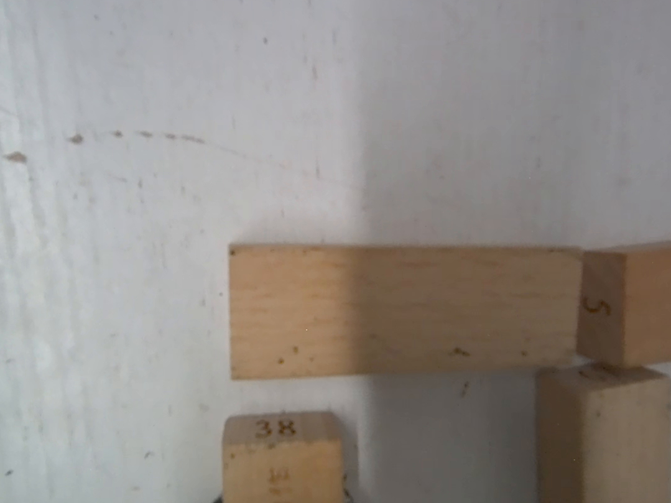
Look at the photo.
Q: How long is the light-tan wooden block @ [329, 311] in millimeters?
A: 74
